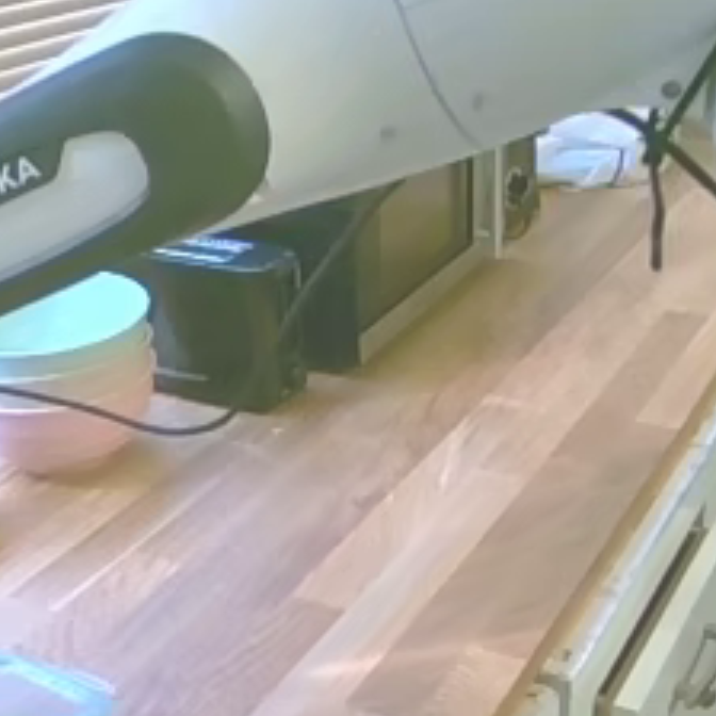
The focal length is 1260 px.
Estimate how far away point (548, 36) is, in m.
0.372
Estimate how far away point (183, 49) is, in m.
0.376
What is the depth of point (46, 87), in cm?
38.3
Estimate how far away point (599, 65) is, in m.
0.382
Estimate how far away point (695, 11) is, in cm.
37.1
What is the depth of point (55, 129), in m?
0.380
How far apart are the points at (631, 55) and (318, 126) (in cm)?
9.7
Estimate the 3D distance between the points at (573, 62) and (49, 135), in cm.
16.0
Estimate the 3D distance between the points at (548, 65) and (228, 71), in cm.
9.7
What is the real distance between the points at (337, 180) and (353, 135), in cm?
1.9
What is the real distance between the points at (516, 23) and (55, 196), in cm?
14.8
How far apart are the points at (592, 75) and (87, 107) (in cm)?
15.5
